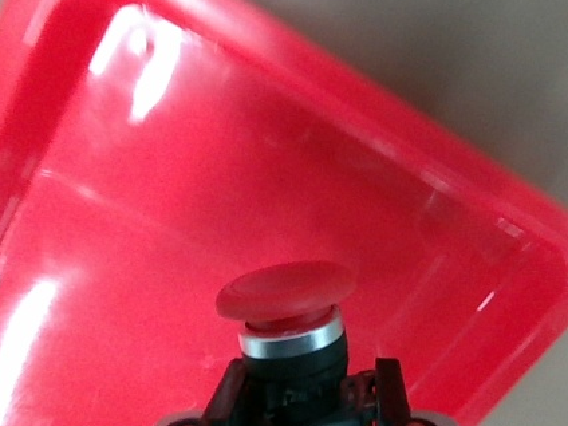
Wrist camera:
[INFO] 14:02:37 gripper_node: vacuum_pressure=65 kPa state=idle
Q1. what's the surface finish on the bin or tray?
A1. smooth and glossy

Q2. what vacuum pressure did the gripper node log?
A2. It logged 65 kPa.

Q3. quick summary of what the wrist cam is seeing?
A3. An empty-looking red plastic tray on a grey surface, with a red suction-cup-like tip on a metal ring and black mount in front of it.

Q4. Which is nearer to the camera, would you say: the spot at pixel (x=154, y=204) or the red button near (x=284, y=295)?
A4. The red button near (x=284, y=295).

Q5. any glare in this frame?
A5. Yes, there are bright white reflections on the shiny surface, mainly toward the left side.

Q6. In this picture, how far from the camera is the spot at pixel (x=277, y=81)? Roughly is fine.
A6. 8 inches.

Q7. please estimate depth for the spot at pixel (x=555, y=215)
Roughly is fine.
A7. 8 inches.

